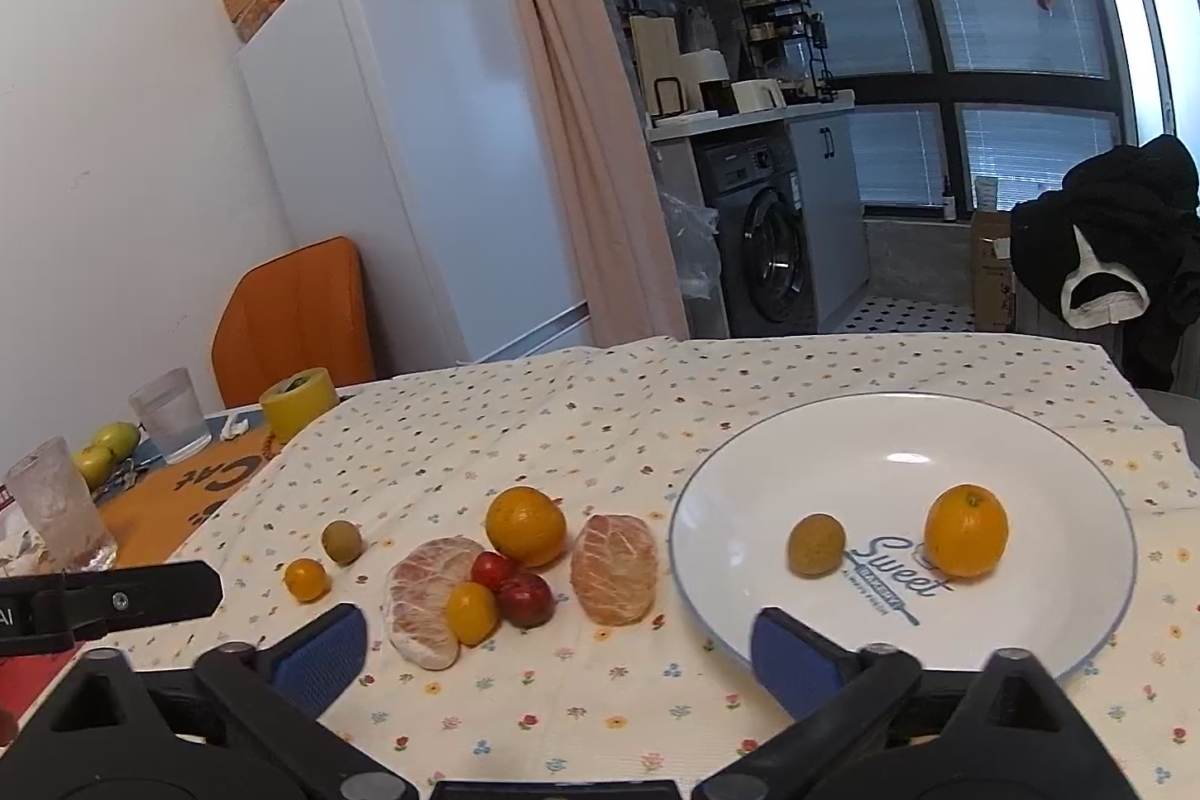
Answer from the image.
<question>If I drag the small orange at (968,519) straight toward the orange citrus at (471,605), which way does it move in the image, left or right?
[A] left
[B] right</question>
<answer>A</answer>
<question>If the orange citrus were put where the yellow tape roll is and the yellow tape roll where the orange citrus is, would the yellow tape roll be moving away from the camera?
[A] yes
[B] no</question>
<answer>B</answer>
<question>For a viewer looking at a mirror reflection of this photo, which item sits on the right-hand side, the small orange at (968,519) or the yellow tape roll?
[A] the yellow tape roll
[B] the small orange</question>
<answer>A</answer>
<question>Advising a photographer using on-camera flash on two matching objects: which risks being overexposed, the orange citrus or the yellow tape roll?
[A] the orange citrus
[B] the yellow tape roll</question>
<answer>A</answer>
